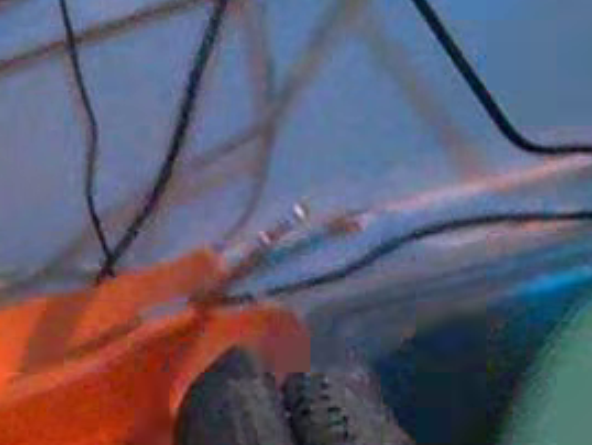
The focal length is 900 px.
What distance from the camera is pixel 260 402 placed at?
80 mm

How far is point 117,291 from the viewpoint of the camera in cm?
50.6

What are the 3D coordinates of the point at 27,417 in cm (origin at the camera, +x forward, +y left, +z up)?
(36.2, 11.5, -8.3)

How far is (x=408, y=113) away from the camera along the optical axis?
1.955ft

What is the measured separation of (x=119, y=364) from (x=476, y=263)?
26.2 cm

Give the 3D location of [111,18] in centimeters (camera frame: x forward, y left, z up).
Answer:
(57.8, 12.0, 12.9)

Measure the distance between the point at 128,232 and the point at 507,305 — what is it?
261 mm

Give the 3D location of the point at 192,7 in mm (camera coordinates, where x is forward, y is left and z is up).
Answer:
(578, 68, 135)

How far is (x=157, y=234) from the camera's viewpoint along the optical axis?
24.46 inches

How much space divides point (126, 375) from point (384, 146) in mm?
285

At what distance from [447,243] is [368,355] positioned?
151 mm

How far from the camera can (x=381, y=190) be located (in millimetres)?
609

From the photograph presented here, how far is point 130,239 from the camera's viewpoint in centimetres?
60.5

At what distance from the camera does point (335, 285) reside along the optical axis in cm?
58.9

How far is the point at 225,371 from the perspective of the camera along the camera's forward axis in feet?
0.287

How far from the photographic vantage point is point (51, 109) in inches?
23.56

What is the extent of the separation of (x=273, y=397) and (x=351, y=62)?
0.520 m

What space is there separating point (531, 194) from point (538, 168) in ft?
0.057
